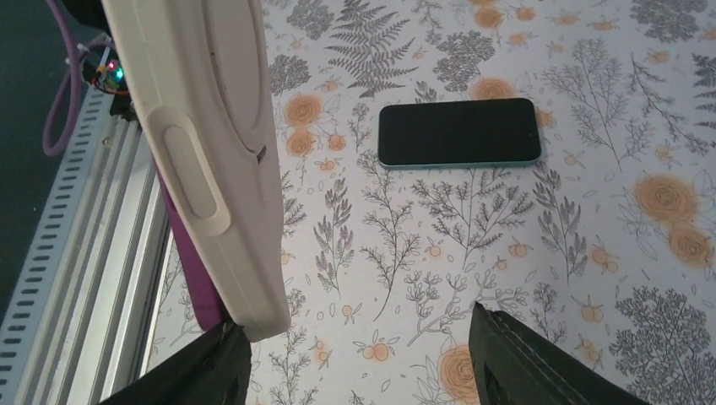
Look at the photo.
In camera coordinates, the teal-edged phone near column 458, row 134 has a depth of 34.0 cm.
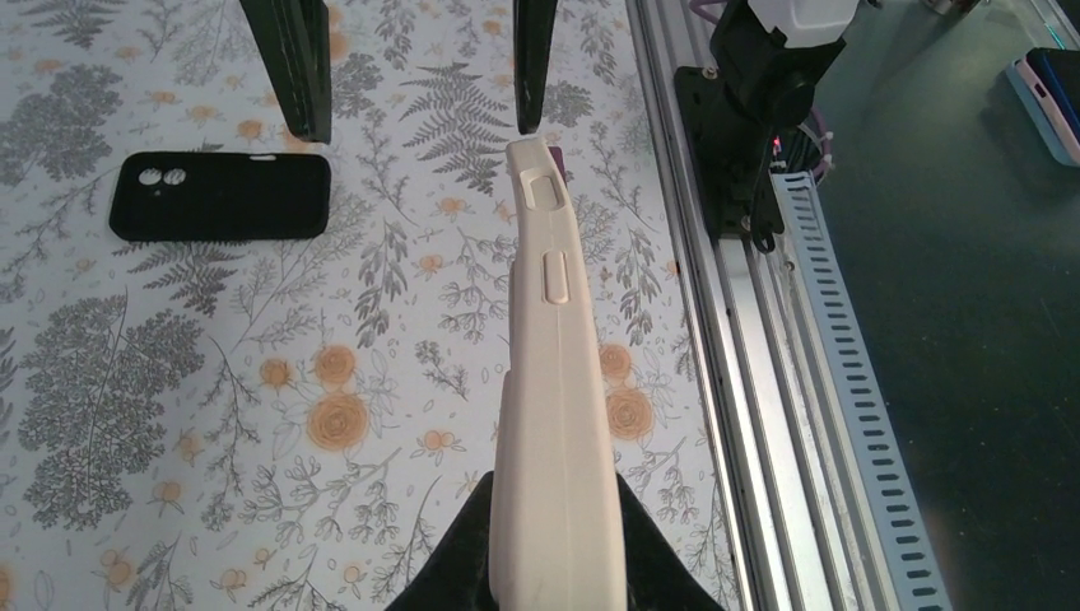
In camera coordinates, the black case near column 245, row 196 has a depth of 42.6 cm.
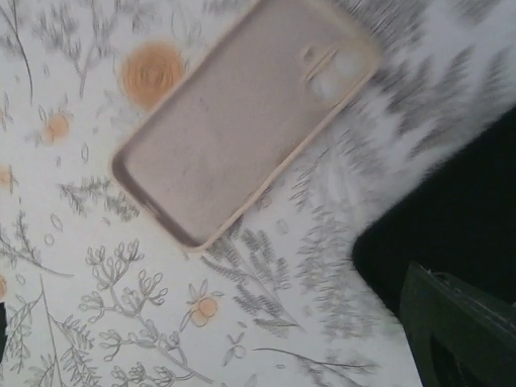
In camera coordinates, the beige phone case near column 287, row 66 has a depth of 24.5 cm.
